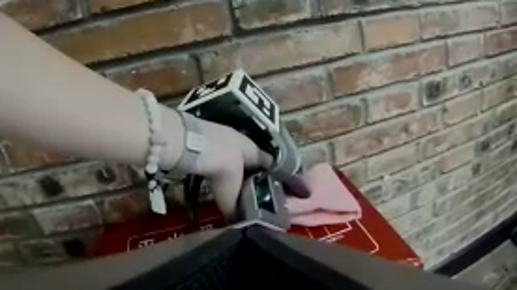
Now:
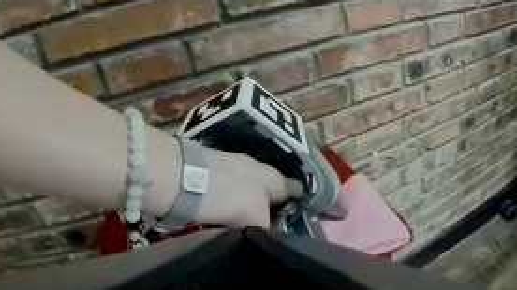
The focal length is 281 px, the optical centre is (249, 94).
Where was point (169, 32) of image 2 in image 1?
[178, 45]
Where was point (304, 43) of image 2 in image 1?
[318, 61]
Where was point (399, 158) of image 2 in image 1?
[412, 181]
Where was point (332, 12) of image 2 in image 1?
[349, 28]
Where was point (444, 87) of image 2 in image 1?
[461, 108]
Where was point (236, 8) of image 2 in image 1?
[249, 21]
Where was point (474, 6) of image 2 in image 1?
[495, 26]
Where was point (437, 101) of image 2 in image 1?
[453, 124]
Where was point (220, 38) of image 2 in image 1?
[230, 52]
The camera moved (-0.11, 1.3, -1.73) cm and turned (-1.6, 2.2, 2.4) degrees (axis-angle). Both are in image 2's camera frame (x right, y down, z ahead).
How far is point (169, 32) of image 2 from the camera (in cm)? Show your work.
Same point in image 1: (178, 45)
Lens distortion: small
Without the rotation = (178, 45) rotated by (1.6, -2.2, -2.4) degrees = (164, 40)
Parallax in y = 40 - 32 = 8 px, too small to triangulate
Depth by eye ≈ 36.4 cm
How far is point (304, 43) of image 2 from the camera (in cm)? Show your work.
Same point in image 1: (318, 61)
Lens distortion: small
Without the rotation = (318, 61) rotated by (1.6, -2.2, -2.4) degrees = (305, 51)
Parallax in y = 51 - 43 = 8 px, too small to triangulate
Depth by eye ≈ 42.1 cm
